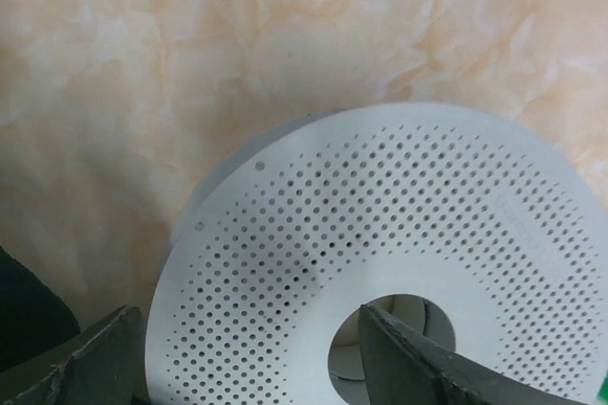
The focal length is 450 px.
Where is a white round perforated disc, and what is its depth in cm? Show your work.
Position in the image: (407, 198)
Opposite edges: (154, 400), (588, 189)
Size in pixels = sqrt((588 - 154)**2 + (400 - 189)**2) = 483 px
Real size ~ 18.9 cm
Distance = focal length * real size / size in pixels = 450 * 18.9 / 483 = 17.6 cm
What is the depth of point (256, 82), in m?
0.213
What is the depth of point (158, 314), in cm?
16.9
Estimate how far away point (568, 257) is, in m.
0.181
